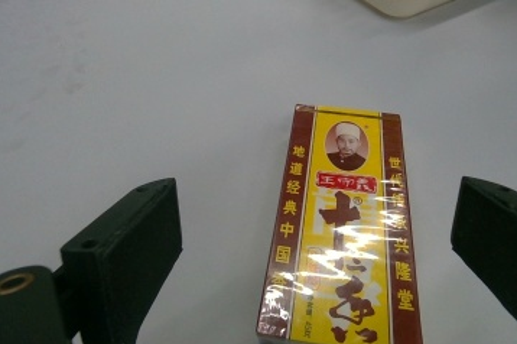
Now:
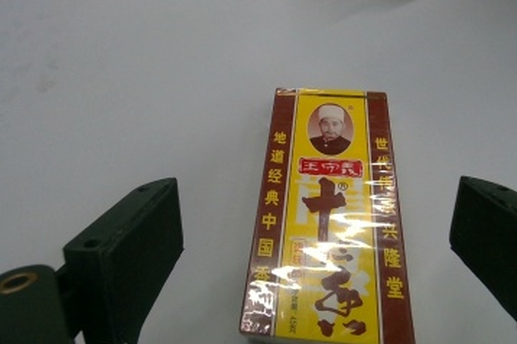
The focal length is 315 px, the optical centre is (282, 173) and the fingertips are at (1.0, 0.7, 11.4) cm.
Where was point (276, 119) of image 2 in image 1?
[295, 133]
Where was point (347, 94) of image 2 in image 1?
[363, 114]
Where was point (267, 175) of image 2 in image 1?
[286, 186]
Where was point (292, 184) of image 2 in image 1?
[309, 196]
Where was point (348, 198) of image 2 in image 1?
[362, 212]
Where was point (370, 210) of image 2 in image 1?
[383, 224]
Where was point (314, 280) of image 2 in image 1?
[329, 288]
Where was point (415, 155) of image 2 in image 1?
[425, 175]
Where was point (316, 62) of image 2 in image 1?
[333, 82]
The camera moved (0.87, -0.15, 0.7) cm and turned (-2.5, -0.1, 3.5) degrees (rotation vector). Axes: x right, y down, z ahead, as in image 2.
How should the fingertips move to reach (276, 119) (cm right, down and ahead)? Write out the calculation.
In image 1: (295, 133)
Lens distortion: small
With the camera's turn undone = (295, 133) rotated by (2.5, 0.1, -3.5) degrees = (293, 118)
Shift in x = 293 - 276 = 17 px
Pixels from centre = 293 - 282 = 11 px
Depth = (focal length * move right - pixels from centre * move ahead) / shift = (315 * 0.87 - 11 * 0.7) / 17 = (274.05 - 7.7) / 17 = 266.35 / 17 = 15.7 cm
Right of the camera = (x - centre x) * depth / focal length = (276 - 282) * 15.7 / 315 = -0.3 cm
Down from the camera = (y - centre y) * depth / focal length = (119 - 173) * 15.7 / 315 = -2.7 cm
From the fingertips = (right, down, depth) - fingertips = (-0.3, -2.7, 15.7) - (1.0, 0.7, 11.4) = (-1.3, -3.4, 4.3) cm
Is that point where the fingertips would close? no
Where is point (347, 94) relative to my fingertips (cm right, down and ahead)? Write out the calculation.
In image 1: (363, 114)
Lens distortion: small
With the camera's turn undone = (363, 114) rotated by (2.5, 0.1, -3.5) degrees = (360, 95)
Shift in x = 360 - 347 = 13 px
Pixels from centre = 360 - 282 = 78 px
Depth = (focal length * move right - pixels from centre * move ahead) / shift = (315 * 0.87 - 78 * 0.7) / 13 = (274.05 - 54.6) / 13 = 219.45 / 13 = 16.9 cm
Right of the camera = (x - centre x) * depth / focal length = (347 - 282) * 16.9 / 315 = 3.5 cm
Down from the camera = (y - centre y) * depth / focal length = (94 - 173) * 16.9 / 315 = -4.2 cm
From the fingertips = (right, down, depth) - fingertips = (3.5, -4.2, 16.9) - (1.0, 0.7, 11.4) = (2.5, -4.9, 5.5) cm
Is that point where the fingertips would close? no
